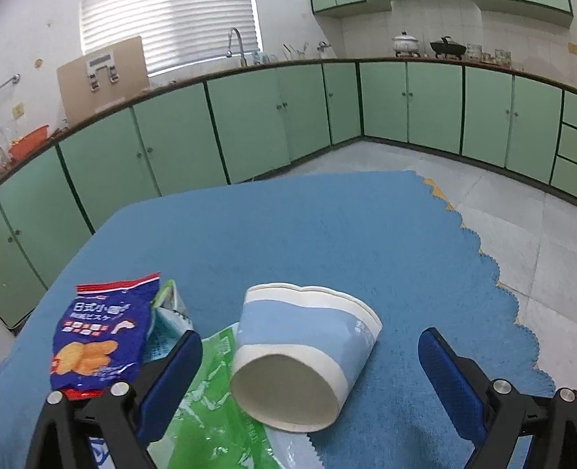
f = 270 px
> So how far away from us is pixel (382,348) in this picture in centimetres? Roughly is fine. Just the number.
15
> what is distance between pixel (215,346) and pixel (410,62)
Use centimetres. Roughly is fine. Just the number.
218
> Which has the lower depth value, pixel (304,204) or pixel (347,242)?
pixel (347,242)
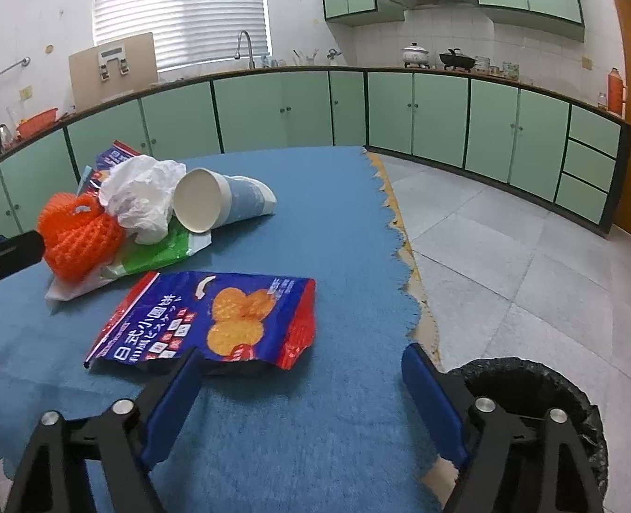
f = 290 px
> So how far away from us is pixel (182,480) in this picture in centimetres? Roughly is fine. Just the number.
8
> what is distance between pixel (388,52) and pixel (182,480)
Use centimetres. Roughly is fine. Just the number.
318
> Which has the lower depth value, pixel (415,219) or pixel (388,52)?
pixel (415,219)
